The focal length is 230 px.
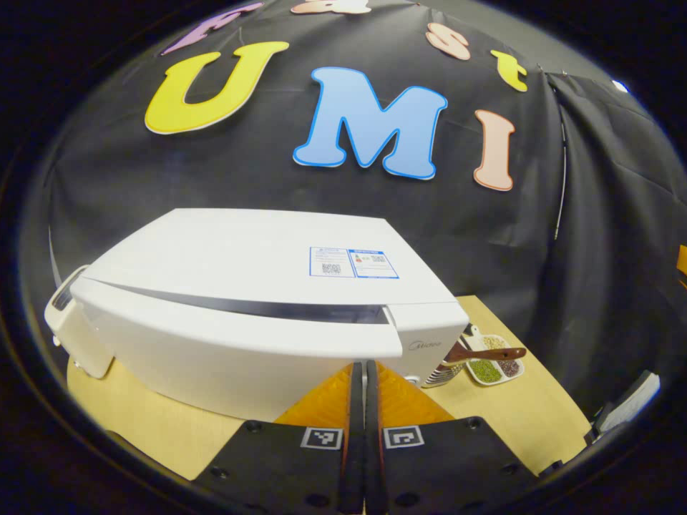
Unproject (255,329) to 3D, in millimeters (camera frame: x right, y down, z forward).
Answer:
(-60, 54, 139)

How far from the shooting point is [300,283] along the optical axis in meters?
0.191

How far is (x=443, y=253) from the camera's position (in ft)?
2.017

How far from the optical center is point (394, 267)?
23.7 centimetres

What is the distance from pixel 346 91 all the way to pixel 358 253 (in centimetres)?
45.1

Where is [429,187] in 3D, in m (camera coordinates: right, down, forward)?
(0.220, -0.209, 0.544)

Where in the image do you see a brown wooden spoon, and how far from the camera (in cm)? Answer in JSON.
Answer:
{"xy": [484, 352], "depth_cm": 26.5}

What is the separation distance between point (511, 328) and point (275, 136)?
1.046 m

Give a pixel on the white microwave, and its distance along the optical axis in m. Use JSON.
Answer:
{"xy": [242, 300], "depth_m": 0.161}

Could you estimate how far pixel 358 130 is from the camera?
0.451m

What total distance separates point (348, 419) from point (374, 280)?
150mm

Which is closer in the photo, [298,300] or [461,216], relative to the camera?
[298,300]

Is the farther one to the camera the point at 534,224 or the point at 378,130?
the point at 534,224

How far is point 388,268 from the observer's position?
9.21 inches

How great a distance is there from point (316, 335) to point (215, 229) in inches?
9.22

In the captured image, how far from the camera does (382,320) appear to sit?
6.84 inches

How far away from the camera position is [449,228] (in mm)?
592

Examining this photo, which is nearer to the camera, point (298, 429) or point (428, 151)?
point (298, 429)

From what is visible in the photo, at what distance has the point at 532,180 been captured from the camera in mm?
558

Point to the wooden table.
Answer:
[520, 414]
